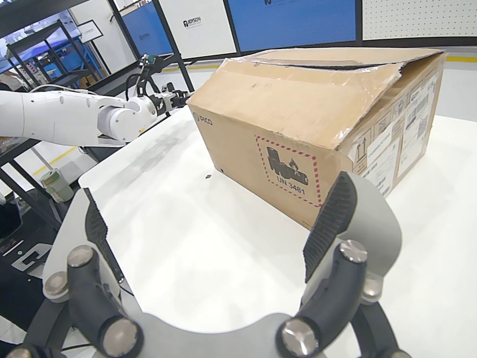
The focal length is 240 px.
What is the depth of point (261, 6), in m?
2.405
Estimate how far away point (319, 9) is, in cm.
207.8
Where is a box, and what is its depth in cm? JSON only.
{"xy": [282, 120], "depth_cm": 27.4}
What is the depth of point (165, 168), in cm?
60.3
